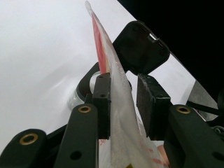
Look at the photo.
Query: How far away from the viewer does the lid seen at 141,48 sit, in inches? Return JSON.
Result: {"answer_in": 8.4}
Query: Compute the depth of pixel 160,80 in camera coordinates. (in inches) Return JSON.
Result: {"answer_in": 15.9}
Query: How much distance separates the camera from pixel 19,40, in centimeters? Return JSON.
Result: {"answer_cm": 27.9}
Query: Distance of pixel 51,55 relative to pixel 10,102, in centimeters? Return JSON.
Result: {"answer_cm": 11.3}
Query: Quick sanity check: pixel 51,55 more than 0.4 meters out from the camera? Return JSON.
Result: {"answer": false}
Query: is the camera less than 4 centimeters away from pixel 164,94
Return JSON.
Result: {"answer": false}
